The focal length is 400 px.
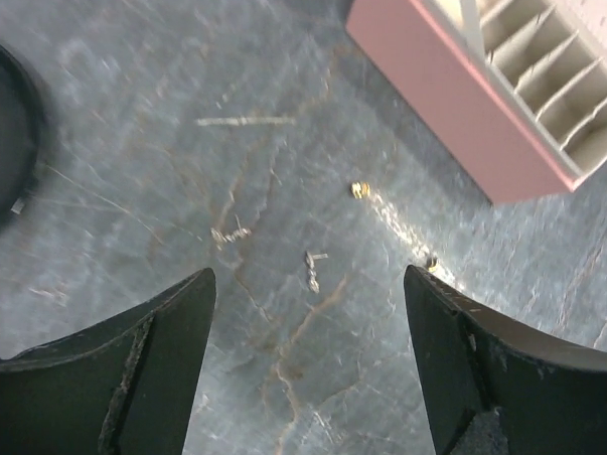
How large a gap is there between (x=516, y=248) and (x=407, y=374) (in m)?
0.125

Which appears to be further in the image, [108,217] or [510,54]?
[108,217]

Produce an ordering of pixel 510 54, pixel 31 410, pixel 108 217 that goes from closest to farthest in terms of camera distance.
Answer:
pixel 31 410 < pixel 510 54 < pixel 108 217

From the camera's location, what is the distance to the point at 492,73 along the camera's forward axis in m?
0.205

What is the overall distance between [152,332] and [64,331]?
0.209 metres

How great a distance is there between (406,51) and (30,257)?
27.5cm

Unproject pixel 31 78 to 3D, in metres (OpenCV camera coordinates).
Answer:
(-0.181, -0.099, 0.264)

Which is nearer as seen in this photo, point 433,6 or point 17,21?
point 433,6

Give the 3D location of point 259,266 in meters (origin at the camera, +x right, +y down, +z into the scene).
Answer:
(-0.030, 0.027, 0.272)

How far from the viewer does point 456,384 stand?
0.096 m

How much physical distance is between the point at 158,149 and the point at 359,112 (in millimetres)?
143

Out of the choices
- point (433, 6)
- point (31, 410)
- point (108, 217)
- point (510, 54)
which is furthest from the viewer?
point (108, 217)

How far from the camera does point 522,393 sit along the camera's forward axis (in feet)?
0.215

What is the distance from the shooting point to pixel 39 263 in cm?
25.9

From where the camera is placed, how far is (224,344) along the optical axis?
26.8 cm

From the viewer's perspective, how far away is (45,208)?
0.261m

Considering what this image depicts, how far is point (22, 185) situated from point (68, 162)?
0.099 feet

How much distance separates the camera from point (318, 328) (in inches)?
10.79

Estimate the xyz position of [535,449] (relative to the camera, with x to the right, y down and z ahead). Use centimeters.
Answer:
(3.9, 3.7, 6.4)

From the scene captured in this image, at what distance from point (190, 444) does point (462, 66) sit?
28.8 centimetres

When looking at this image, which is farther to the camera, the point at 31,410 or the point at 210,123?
the point at 210,123

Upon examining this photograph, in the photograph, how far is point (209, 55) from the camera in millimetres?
276

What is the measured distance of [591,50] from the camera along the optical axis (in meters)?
0.219
